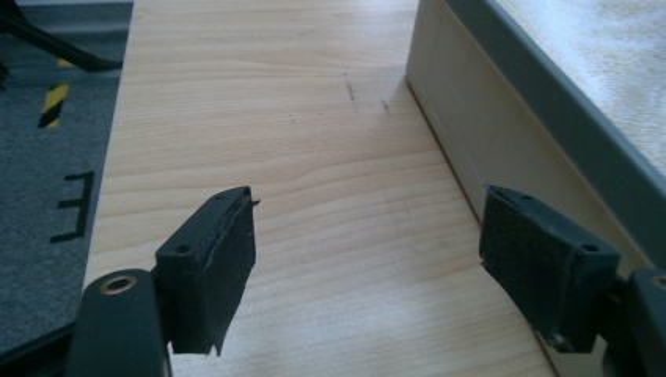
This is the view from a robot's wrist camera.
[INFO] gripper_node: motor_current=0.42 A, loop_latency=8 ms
Is pixel (211, 253) farther from the camera than pixel (354, 140), or is it the other way around?
=> pixel (354, 140)
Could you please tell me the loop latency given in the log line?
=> The loop latency in the log line is 8 ms.
Say the depth of the point seen at (503, 134).
=> 14.3 cm
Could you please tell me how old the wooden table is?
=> I'm afraid the photo can't show how old the table is.
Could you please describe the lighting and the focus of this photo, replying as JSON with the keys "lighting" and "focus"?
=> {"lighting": "fairly bright", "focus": "slightly soft"}
Estimate, in the real 3D scene, the distance from the point seen at (503, 134) to pixel (247, 318).
=> 13.3 cm
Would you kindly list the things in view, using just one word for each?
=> Gripper, table, panel, floor, tape
Guess how far pixel (228, 99) is from the lens.
=> 21.8 cm
